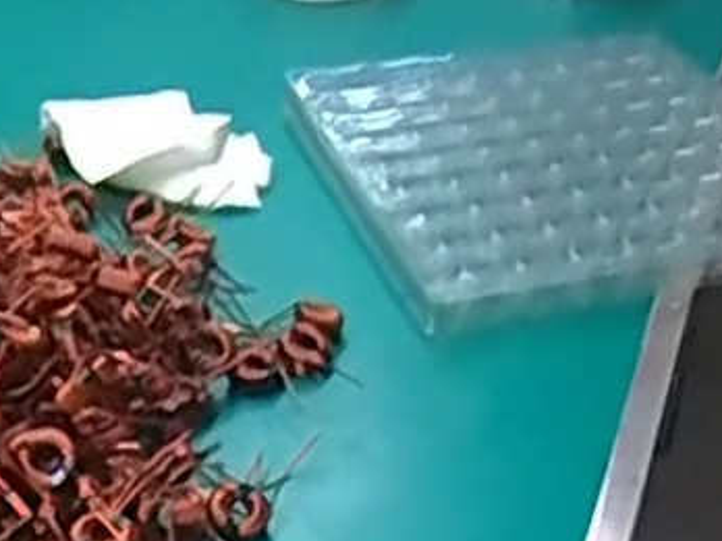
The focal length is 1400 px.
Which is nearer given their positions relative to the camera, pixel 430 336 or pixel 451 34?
pixel 430 336

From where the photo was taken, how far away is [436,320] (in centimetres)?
74.8

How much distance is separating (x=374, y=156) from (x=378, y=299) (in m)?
0.137

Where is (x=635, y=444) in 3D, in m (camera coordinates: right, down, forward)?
(0.133, 0.085, 0.670)

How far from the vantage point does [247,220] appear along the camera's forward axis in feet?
2.832

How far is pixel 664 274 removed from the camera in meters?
0.799

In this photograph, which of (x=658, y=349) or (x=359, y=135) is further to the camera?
(x=359, y=135)

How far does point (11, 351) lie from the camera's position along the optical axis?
2.024 feet

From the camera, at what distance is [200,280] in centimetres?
78.5

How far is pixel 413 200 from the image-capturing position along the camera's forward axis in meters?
0.839

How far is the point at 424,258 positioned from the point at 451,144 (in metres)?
0.127

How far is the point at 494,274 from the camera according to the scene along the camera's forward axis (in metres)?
0.778

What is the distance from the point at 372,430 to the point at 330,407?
2.6 centimetres

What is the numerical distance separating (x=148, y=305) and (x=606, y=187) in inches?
12.58

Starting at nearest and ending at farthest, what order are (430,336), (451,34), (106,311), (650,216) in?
(106,311), (430,336), (650,216), (451,34)

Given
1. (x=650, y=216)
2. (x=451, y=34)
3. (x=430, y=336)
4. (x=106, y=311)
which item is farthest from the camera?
(x=451, y=34)

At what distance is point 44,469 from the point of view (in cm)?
59.1

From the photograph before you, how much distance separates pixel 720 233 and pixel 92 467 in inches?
15.94

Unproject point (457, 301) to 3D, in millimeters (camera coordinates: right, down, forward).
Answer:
(52, 17, 757)

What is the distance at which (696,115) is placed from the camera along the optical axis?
90.4cm

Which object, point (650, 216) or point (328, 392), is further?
point (650, 216)

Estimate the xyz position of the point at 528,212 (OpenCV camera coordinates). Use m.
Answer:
(0.099, -0.035, 0.831)

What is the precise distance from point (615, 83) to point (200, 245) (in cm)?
34.8
